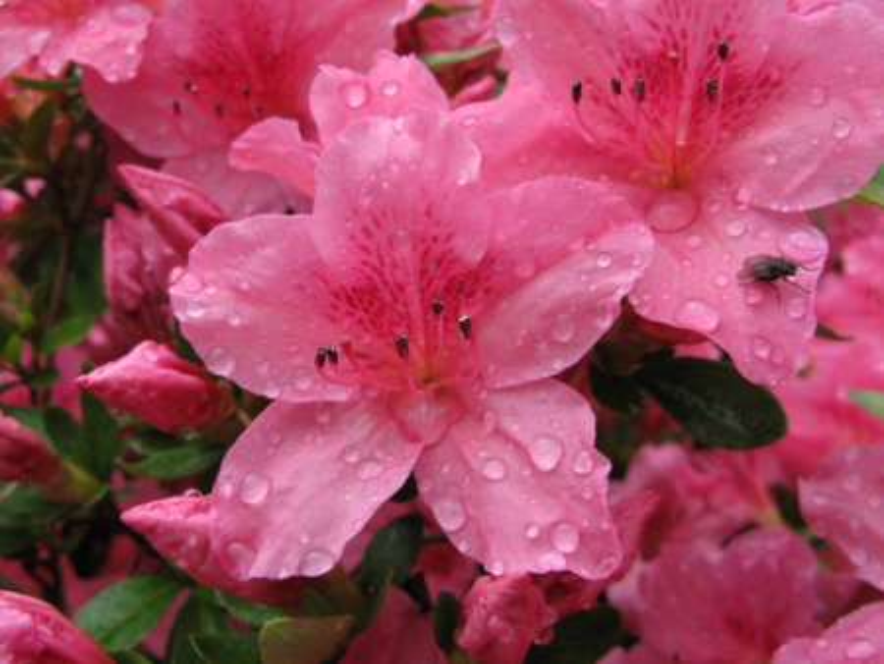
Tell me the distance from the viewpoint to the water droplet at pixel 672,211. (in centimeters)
19.8 cm

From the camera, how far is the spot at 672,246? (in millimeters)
192 mm

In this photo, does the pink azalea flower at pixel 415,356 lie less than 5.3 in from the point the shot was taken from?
No

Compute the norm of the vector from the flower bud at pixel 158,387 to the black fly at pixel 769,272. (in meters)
0.070 m

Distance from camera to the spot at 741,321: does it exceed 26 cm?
No

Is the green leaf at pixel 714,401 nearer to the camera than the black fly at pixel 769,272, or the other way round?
The black fly

